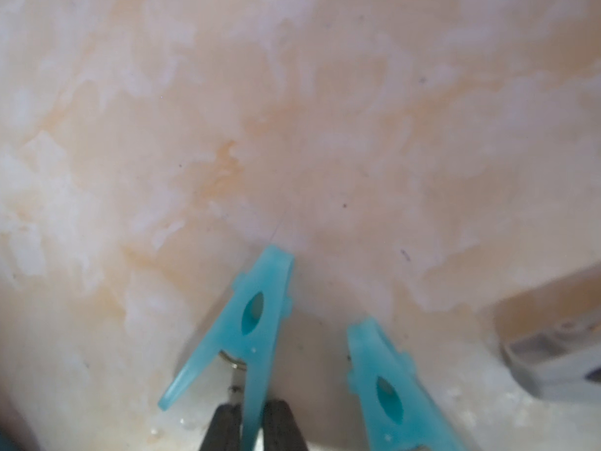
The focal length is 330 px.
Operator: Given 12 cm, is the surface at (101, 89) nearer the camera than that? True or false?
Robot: true
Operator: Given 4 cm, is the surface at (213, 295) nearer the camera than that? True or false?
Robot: false
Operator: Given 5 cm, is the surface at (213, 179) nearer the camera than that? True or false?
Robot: false
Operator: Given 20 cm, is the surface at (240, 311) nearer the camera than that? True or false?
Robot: true
